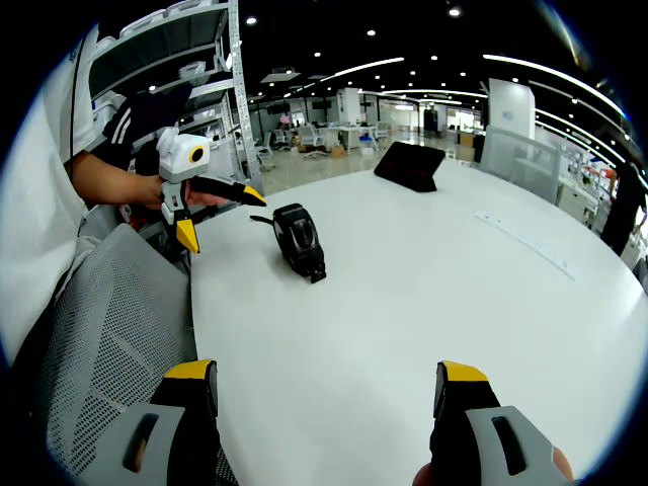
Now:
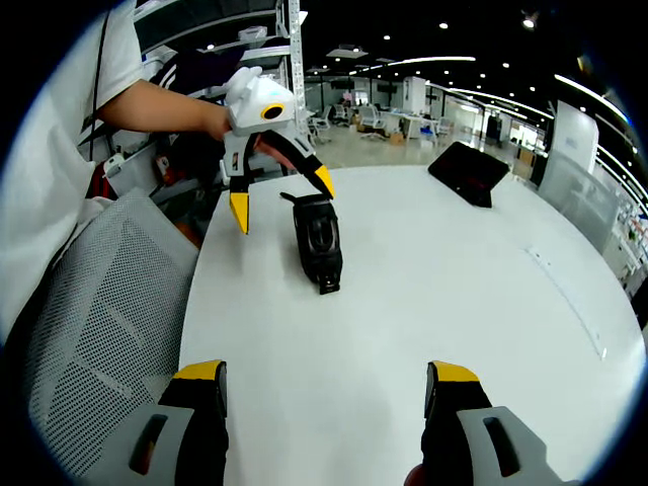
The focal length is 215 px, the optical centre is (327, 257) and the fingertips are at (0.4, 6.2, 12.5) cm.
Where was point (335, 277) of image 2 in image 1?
[320, 267]
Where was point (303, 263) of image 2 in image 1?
[290, 262]
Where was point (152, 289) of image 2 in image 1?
[156, 313]
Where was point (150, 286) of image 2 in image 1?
[152, 311]
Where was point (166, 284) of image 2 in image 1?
[167, 307]
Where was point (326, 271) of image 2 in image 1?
[312, 264]
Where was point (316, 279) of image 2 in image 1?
[305, 272]
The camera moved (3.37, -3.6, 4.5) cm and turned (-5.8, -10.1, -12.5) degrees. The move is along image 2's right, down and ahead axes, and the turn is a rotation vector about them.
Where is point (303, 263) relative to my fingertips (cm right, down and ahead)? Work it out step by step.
Match in image 1: (290, 262)
Lens distortion: small
Without the rotation = (290, 262) rotated by (5.8, 10.1, 12.5) degrees = (330, 236)
Shift in x = 330 − 303 = 27 px
Pixels from centre = 330 − 327 = 3 px
Depth = (focal length × move right − pixels from centre × move ahead) / shift = (215 × 3.37 − 3 × 4.5) / 27 = (724.55 − 13.5) / 27 = 711.05 / 27 = 26.3 cm
Right of the camera = (x − centre x) × depth / focal length = (303 − 327) × 26.3 / 215 = -2.9 cm
Down from the camera = (y − centre y) × depth / focal length = (263 − 257) × 26.3 / 215 = 0.7 cm
Offset = (right, down, depth) − fingertips = (-2.9, 0.7, 26.3) − (0.4, 6.2, 12.5) = (-3.3, -5.5, 13.8) cm
Would closing now pinch that exact spot? no
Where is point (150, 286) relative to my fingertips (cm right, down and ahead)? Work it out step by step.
Match in image 1: (152, 311)
Lens distortion: too large to triangulate
Depth ≈ 20.9 cm
Right of the camera ≈ -23.0 cm
Down from the camera ≈ 3.7 cm
Offset = (right, down, depth) − fingertips = (-23.0, 3.7, 20.9) − (0.4, 6.2, 12.5) = (-23.4, -2.5, 8.4) cm
Would closing now pinch that exact spot? no
